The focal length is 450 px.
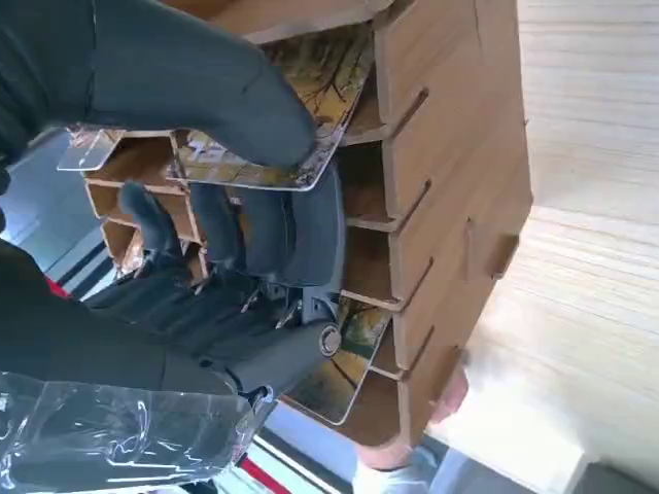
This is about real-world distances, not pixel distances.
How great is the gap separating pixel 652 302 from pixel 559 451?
0.743 ft

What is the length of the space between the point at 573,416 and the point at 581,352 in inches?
3.46

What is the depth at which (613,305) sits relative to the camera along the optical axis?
21.9cm

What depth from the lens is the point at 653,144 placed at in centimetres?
15.9

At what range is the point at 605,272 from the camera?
0.683 feet

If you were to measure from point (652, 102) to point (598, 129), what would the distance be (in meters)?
0.018

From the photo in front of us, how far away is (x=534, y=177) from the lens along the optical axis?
193 millimetres

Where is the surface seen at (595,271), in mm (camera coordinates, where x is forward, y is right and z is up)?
(211, 122, -11)

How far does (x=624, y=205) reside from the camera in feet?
0.592

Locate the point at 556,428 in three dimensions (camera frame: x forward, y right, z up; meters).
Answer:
(0.347, 0.173, -0.139)

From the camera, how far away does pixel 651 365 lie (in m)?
0.234

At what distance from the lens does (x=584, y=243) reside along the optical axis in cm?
20.3

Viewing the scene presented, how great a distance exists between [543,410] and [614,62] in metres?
0.272

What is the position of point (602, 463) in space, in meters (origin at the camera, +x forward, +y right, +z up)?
(0.341, 0.205, -0.163)

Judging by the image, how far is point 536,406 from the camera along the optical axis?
339 millimetres

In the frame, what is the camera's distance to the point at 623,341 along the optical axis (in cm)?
23.3
